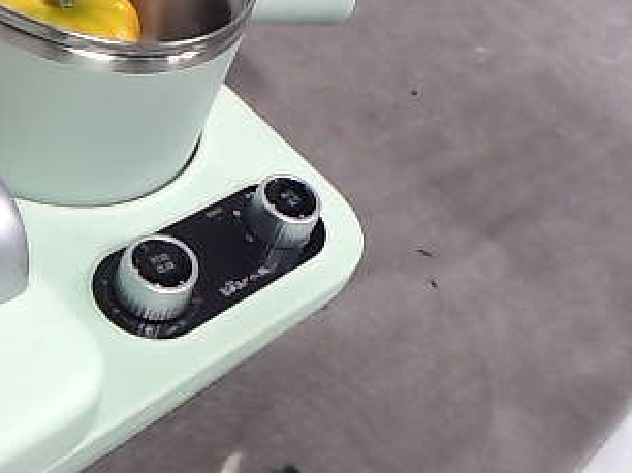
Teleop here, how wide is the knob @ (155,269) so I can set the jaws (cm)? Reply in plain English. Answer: Side to side, the width of the knob @ (155,269) is about 3.2cm.
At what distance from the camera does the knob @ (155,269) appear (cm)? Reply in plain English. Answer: The range from the camera to the knob @ (155,269) is 39.0cm.
